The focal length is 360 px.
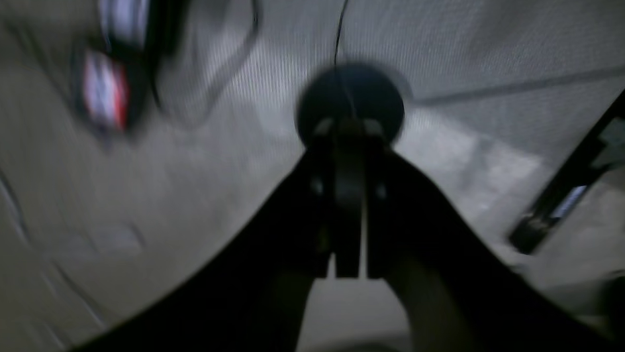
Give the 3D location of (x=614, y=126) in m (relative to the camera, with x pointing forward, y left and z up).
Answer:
(0.163, -0.150, 0.025)

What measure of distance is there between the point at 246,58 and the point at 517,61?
12.5cm

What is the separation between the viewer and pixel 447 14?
0.498 feet

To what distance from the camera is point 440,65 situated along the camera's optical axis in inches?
6.35

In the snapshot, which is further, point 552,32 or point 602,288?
point 602,288

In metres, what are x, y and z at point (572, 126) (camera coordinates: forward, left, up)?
(0.165, -0.129, 0.024)

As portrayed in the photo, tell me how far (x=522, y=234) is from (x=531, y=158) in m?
0.046

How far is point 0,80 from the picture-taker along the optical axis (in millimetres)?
195

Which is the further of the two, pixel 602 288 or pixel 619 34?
pixel 602 288

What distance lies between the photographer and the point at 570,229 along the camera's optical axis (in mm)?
188

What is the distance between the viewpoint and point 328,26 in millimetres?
161

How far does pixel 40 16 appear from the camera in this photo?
0.588 ft

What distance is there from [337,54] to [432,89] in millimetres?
47

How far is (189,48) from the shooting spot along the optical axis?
174mm

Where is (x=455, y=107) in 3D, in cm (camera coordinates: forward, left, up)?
(16.9, -7.0, 3.3)

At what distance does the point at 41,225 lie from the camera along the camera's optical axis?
0.231 metres

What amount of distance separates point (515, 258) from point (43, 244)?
0.925 feet

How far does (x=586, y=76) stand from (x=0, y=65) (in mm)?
280

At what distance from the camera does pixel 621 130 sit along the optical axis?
163mm

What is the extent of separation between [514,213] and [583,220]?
39 millimetres
